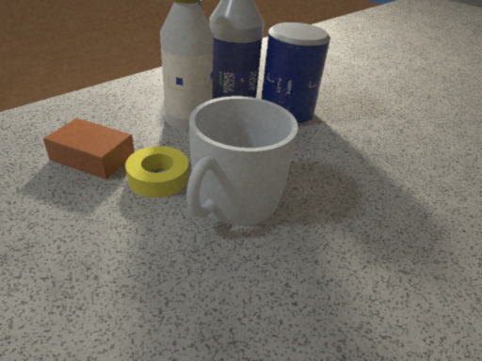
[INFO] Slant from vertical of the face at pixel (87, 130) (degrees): 90
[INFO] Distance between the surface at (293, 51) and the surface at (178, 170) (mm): 192
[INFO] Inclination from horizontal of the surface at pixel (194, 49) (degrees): 90
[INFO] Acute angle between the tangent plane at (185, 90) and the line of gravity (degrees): 0
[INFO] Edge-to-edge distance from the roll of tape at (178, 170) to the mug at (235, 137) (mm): 10
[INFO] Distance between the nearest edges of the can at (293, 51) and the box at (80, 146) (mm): 179
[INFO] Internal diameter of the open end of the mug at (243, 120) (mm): 83
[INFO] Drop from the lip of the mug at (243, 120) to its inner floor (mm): 82
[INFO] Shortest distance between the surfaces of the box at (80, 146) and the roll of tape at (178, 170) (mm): 13
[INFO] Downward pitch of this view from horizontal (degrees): 39
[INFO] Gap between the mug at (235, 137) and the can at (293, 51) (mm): 107
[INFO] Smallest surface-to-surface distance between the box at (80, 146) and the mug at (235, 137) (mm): 83
